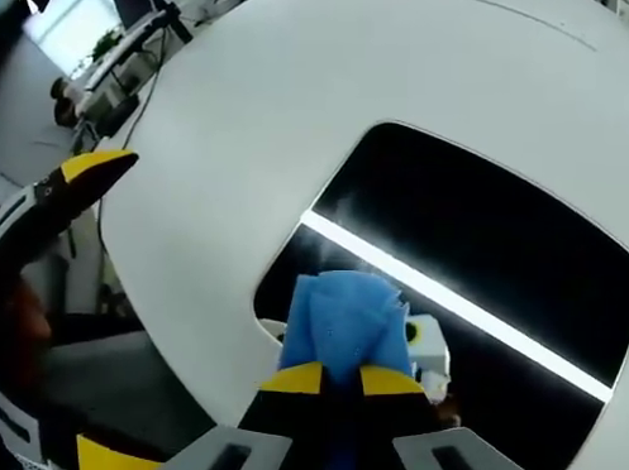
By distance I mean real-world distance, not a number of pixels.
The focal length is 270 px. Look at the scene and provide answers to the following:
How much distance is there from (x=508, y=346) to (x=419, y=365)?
0.048 metres

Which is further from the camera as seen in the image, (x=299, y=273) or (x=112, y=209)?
(x=112, y=209)

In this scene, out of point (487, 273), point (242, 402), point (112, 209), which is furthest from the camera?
point (112, 209)

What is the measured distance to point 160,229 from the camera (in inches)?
8.46

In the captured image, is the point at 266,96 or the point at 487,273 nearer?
the point at 487,273

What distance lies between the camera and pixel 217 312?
16.5cm

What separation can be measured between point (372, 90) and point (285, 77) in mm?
99

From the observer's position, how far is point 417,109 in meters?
0.173

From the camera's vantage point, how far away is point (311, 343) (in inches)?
4.23

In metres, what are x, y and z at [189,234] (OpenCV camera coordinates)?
(-0.101, -0.001, 0.199)

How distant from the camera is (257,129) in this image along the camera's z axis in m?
0.217

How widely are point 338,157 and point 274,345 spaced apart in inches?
5.05

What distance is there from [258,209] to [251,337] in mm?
87

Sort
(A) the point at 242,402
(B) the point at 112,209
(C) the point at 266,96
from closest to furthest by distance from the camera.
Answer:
(A) the point at 242,402, (C) the point at 266,96, (B) the point at 112,209

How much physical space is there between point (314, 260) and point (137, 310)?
0.172m

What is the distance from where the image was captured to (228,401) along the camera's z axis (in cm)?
14.0

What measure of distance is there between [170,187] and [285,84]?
15.1 centimetres

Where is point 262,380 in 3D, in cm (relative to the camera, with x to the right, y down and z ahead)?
(-3.2, 8.6, 13.9)

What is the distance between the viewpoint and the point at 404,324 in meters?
0.105

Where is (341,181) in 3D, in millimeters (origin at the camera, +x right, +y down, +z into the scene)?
(16, -34, 164)

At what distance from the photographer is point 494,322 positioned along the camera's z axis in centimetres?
10.6

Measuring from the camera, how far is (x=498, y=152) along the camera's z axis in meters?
0.141

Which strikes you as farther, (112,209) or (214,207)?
(112,209)
